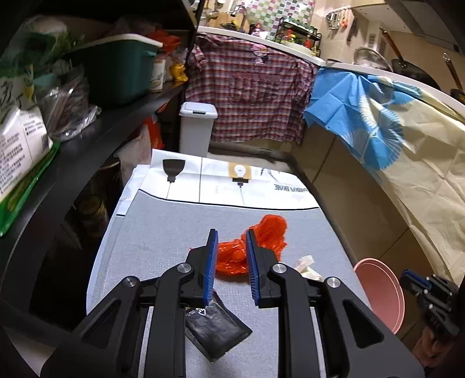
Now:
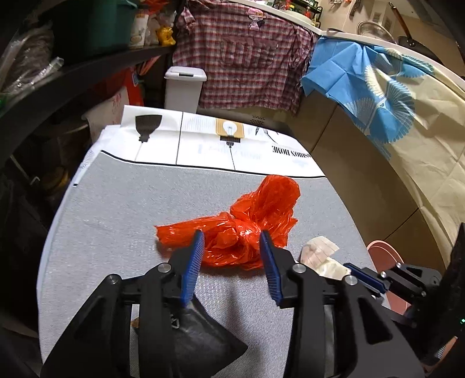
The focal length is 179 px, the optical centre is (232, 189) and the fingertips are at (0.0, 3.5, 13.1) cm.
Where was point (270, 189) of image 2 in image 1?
[267, 223]
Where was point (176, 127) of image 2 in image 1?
[197, 170]
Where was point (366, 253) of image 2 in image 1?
[351, 269]
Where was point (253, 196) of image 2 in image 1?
[256, 228]
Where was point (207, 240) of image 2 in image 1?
[226, 256]
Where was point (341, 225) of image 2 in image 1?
[328, 247]
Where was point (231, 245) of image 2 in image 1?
[242, 259]
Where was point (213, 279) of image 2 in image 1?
[229, 284]
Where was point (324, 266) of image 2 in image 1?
[304, 275]
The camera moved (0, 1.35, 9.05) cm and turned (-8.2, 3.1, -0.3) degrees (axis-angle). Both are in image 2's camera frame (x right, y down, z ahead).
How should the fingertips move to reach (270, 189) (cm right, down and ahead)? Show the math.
Same point in image 1: (267, 223)
Lens distortion: small
Corrected for the turn = (267, 223) rotated by (8.2, -3.1, 0.3) degrees = (256, 197)
Shift in x = 256 − 270 = -14 px
Pixels from centre = 256 − 232 = 24 px
Depth = (focal length × move right − pixels from centre × move ahead) / shift = (179 × 0 − 24 × 9.05) / (-14) = (0 − 217.2) / (-14) = -217.2 / (-14) = 15.5 cm
Right of the camera = (x − centre x) × depth / focal length = (270 − 232) × 15.5 / 179 = 3.3 cm
Down from the camera = (y − centre y) × depth / focal length = (189 − 189) × 15.5 / 179 = 0.0 cm
From the fingertips = (right, down, depth) − fingertips = (3.3, 0.0, 15.5) − (0.0, 3.5, 13.1) = (3.3, -3.5, 2.4) cm
Between the fingers? no
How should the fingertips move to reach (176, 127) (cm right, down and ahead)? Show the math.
Same point in image 1: (197, 170)
Lens distortion: too large to triangulate
Depth ≈ 30.9 cm
Right of the camera ≈ -10.5 cm
Down from the camera ≈ -11.6 cm
From the fingertips = (right, down, depth) − fingertips = (-10.5, -11.6, 30.9) − (0.0, 3.5, 13.1) = (-10.5, -15.1, 17.8) cm
Between the fingers? no
